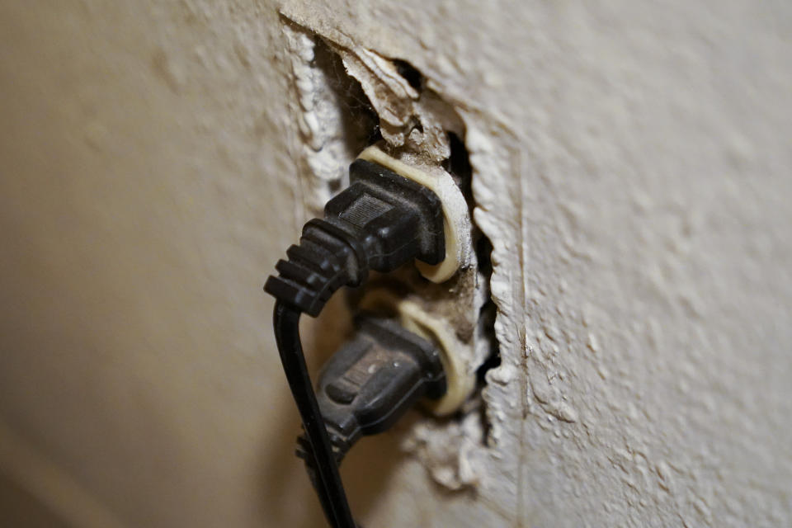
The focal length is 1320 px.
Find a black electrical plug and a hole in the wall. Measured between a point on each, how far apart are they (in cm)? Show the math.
Black electrical plug: at (372, 386), depth ≈ 32.7 cm
Hole in the wall: at (409, 280), depth ≈ 32.8 cm
Difference across the image ≈ 2.8 cm
Depth difference = 32.8 − 32.7 = 0.1 cm
Distance = √(difference across the image² + depth difference²) = √(2.8² + 0.1²) = 2.8 cm
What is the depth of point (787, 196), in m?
0.237
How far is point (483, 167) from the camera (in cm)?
28.0
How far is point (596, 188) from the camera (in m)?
0.262
